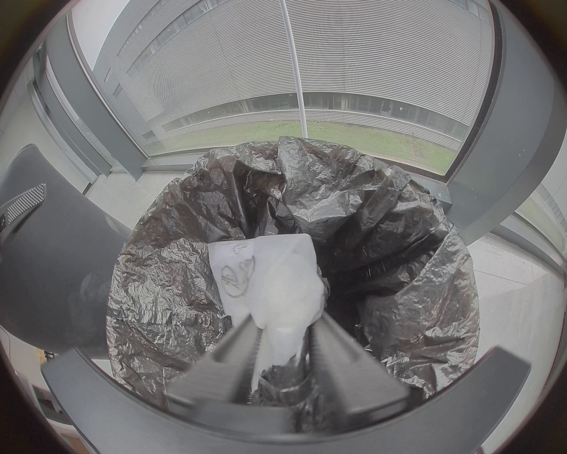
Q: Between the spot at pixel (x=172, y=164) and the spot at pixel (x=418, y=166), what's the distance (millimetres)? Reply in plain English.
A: roughly 875 millimeters
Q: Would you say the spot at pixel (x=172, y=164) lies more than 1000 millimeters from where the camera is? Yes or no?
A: no
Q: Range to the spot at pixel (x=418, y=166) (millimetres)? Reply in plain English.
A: About 295 millimeters from the camera.
